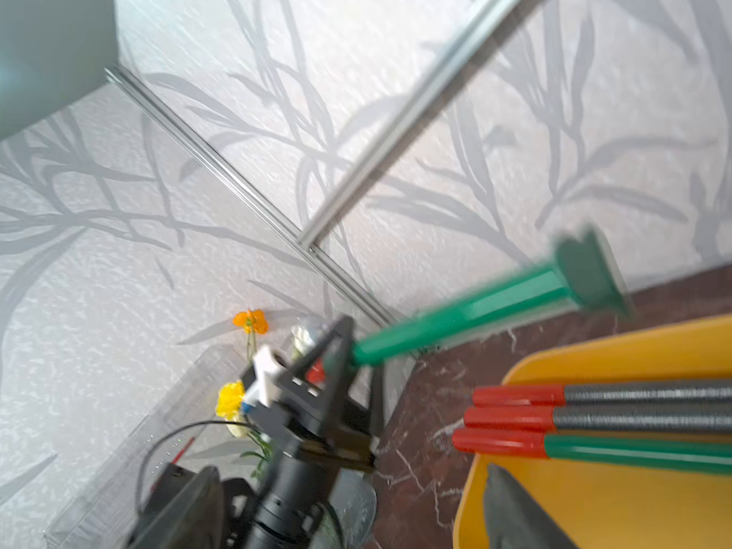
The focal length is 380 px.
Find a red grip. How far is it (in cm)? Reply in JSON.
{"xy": [497, 442], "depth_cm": 40.7}
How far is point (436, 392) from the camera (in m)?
0.75
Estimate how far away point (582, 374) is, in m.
0.43
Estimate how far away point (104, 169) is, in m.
0.78
